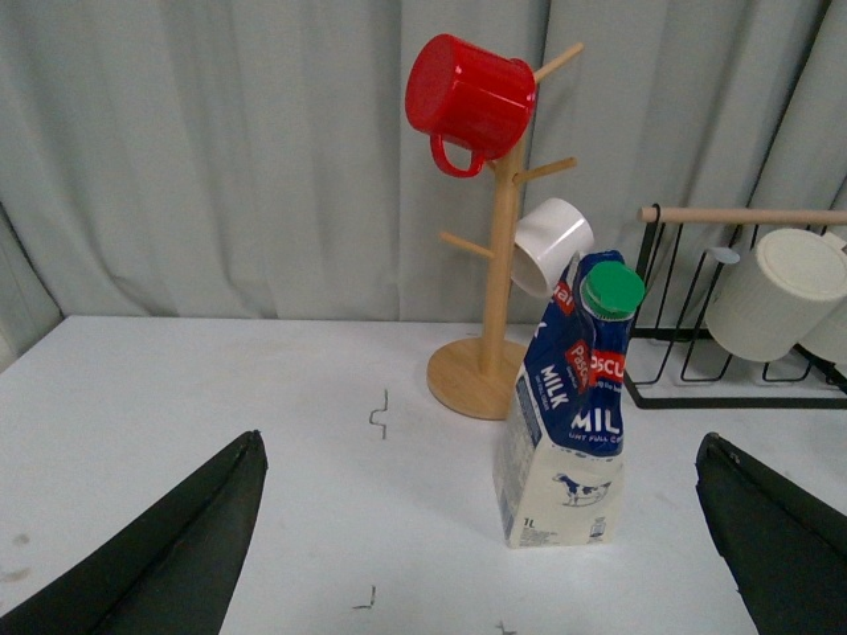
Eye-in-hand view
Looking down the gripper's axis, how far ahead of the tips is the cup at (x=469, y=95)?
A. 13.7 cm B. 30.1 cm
B. 30.1 cm
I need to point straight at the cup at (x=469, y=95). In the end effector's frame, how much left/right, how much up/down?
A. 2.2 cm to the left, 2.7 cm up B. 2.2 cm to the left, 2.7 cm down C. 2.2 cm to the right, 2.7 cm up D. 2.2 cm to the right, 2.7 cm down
C. 2.2 cm to the right, 2.7 cm up
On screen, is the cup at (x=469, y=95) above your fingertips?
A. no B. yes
B. yes
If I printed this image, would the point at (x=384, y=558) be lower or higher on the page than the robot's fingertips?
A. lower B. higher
A. lower
